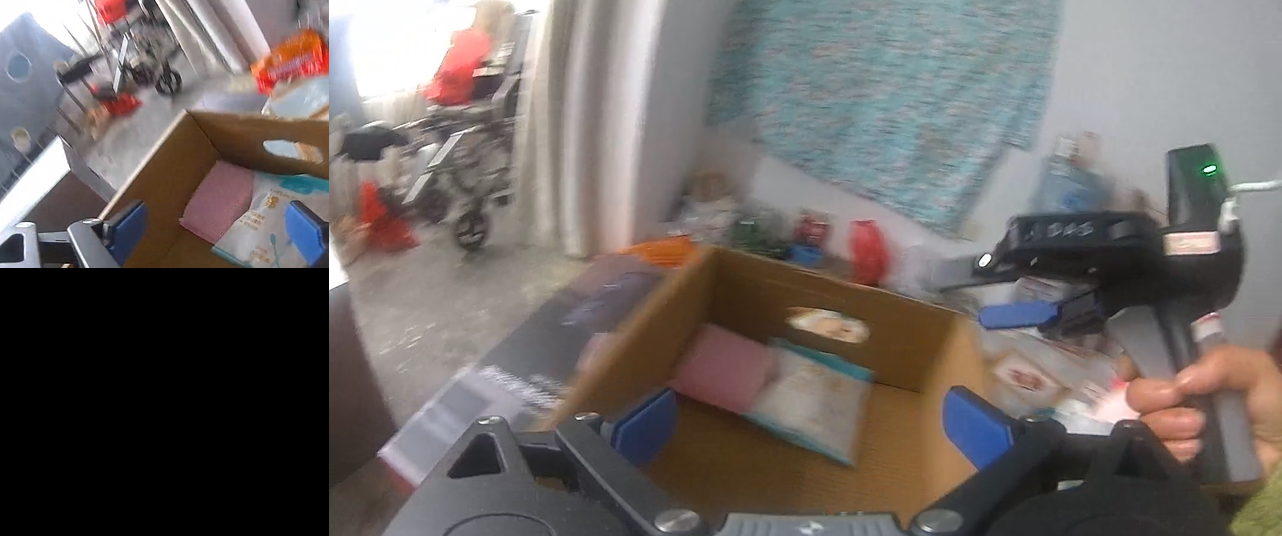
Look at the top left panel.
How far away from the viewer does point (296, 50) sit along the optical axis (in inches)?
52.27

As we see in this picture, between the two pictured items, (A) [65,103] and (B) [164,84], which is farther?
(A) [65,103]

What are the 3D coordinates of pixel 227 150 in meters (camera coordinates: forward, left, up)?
(0.430, -0.090, -0.023)

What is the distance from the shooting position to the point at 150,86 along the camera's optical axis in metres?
2.100

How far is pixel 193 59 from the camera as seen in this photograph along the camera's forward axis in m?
1.717

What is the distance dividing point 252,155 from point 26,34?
227.6 centimetres

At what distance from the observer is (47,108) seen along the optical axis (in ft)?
7.618

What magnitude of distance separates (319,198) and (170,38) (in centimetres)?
169.5

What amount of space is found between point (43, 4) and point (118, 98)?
4.015 ft

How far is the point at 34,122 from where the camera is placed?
7.497 feet

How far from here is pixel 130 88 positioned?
205.3 cm

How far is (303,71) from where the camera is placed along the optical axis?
1219 millimetres

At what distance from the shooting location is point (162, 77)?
178.6cm

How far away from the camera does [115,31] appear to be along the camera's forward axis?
6.073 ft

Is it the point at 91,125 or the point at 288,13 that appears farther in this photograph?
the point at 91,125

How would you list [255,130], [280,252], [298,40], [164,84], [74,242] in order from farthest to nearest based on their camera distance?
[164,84] > [298,40] > [255,130] > [280,252] > [74,242]

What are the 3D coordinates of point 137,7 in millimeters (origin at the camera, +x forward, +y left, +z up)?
(1816, 191, 786)

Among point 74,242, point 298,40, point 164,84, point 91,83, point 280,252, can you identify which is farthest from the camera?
point 91,83

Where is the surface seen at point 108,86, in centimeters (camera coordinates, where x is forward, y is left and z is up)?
(208.4, 39.3, 32.4)

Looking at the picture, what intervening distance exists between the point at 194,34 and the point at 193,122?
1236mm

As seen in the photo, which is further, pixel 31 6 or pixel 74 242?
pixel 31 6

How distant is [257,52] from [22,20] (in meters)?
1.778

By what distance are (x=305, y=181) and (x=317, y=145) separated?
64 mm
